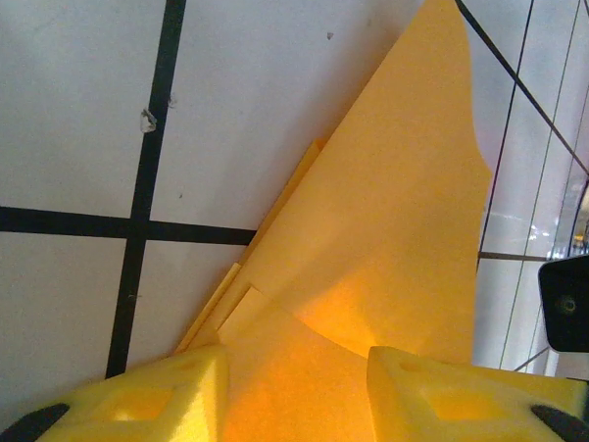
Input: Which sits closer to the camera, the spot at 543,348 or the spot at 306,404, in this frame?
Output: the spot at 306,404
Input: How far away does the spot at 400,73 sit from the point where this was shot in inches?
Output: 4.8 inches
Input: Distance of the spot at 540,114 from the lens in inches?
Output: 10.3 inches
Input: By what amount is the spot at 321,382 deeper than the spot at 46,209 in inches?
Output: 1.9 inches
